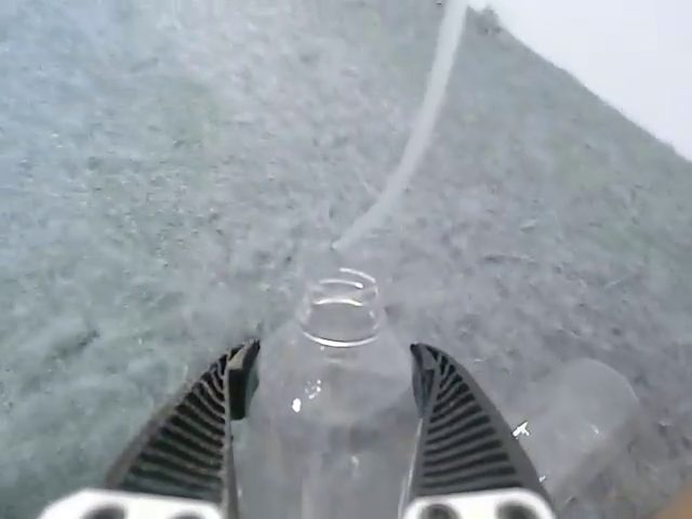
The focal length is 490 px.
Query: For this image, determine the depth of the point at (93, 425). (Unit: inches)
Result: 7.9 in.
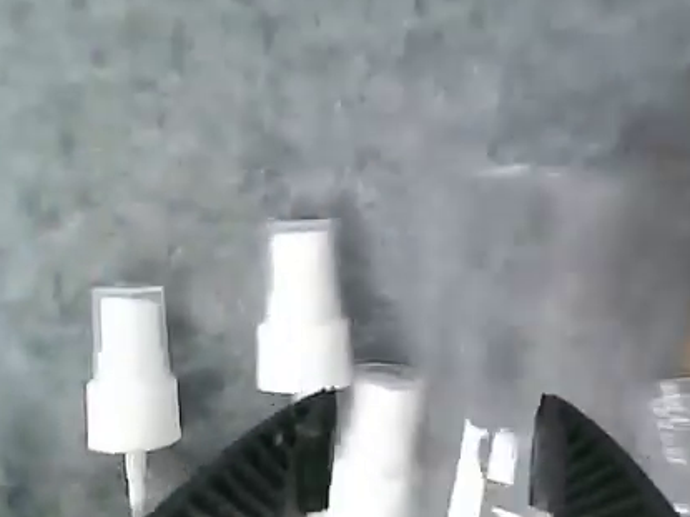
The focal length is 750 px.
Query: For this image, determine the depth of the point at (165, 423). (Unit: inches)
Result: 8.0 in.
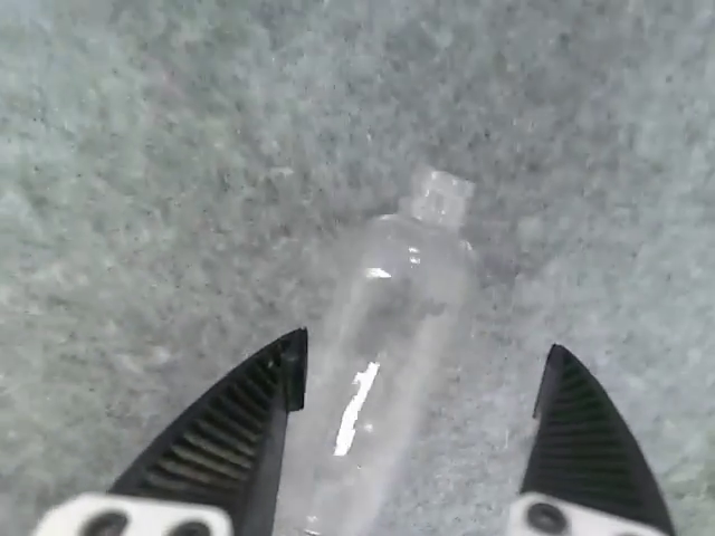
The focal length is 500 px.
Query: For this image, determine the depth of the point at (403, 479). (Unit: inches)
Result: 7.6 in.
